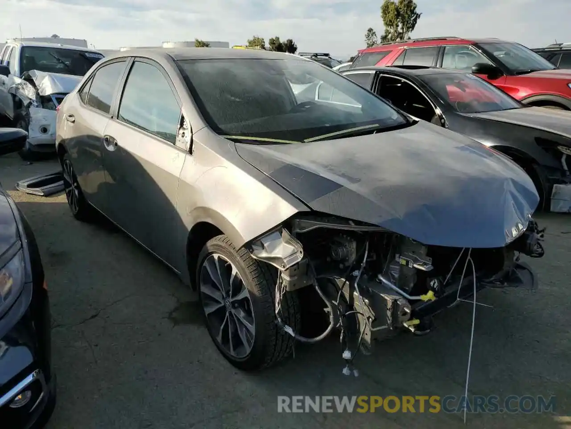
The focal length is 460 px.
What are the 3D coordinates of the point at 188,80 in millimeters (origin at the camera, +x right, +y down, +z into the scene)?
(-618, -854, 2928)

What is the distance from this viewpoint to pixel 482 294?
11.1ft

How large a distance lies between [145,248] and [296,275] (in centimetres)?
165

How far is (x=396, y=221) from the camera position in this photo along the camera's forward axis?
202 centimetres

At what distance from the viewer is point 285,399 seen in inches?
95.3

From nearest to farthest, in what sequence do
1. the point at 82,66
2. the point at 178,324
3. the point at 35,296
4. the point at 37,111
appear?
the point at 35,296 → the point at 178,324 → the point at 37,111 → the point at 82,66

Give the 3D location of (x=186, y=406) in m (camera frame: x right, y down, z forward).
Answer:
(-0.51, 0.99, 2.36)

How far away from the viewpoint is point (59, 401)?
239cm

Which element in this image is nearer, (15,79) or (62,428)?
(62,428)

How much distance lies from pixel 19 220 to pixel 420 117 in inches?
177

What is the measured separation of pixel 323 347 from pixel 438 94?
145 inches

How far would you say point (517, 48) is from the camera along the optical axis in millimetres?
7582

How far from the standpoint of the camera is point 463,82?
565 centimetres

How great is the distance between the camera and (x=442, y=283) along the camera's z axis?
2.33 meters

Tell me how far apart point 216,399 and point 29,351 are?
0.97m

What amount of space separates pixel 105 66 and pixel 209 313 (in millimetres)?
2525

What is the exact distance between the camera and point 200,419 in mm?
2285

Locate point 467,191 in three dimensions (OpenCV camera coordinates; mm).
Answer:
(896, -111, 2266)

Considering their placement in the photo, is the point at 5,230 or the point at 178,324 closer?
the point at 5,230

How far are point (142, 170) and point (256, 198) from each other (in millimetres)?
1184

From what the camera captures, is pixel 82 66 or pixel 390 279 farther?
pixel 82 66

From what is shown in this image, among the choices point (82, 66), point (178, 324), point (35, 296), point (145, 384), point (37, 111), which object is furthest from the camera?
point (82, 66)

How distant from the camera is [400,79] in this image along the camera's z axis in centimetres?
564
